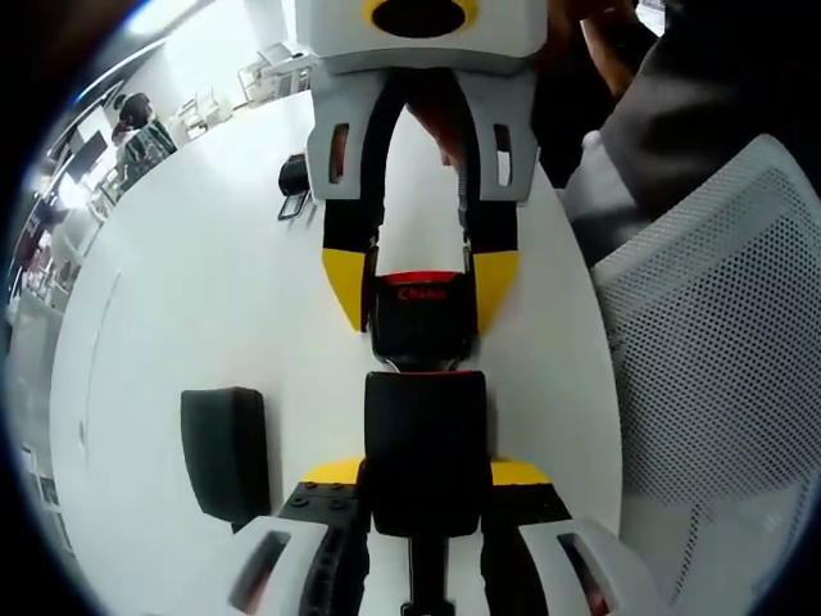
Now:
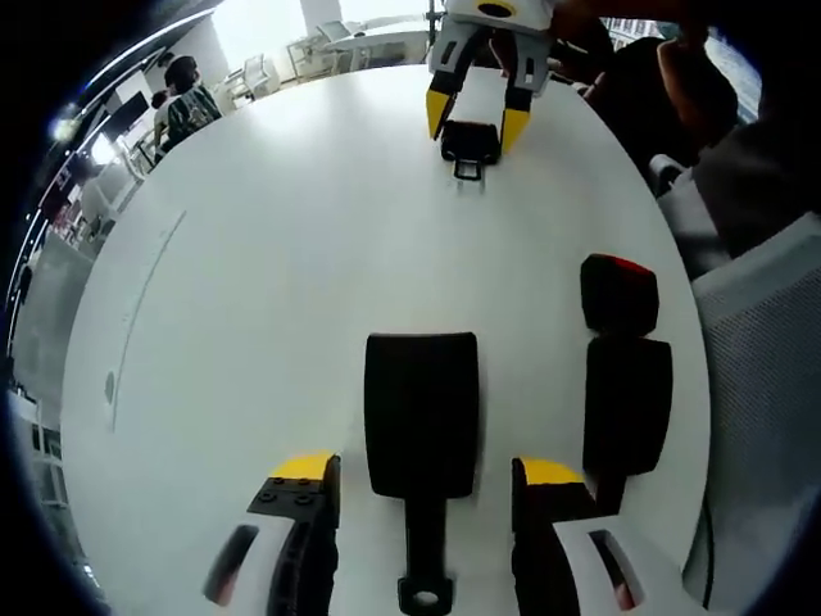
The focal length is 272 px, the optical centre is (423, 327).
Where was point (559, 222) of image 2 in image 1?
[395, 224]
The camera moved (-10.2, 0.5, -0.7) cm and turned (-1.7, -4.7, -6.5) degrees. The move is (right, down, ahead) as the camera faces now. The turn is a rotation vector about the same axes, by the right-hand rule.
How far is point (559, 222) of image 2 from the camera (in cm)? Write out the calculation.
Match in image 1: (395, 224)
Lens distortion: too large to triangulate
Depth by eye ≈ 18.1 cm
